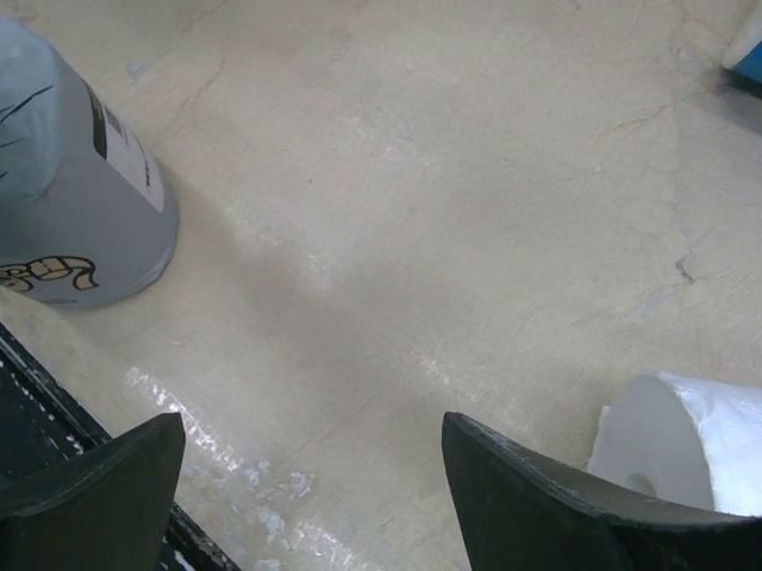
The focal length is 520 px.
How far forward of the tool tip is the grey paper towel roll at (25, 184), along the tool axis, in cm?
Around 9.2 cm
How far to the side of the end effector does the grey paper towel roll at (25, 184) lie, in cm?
Left by 10.9 cm
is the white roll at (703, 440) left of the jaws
No
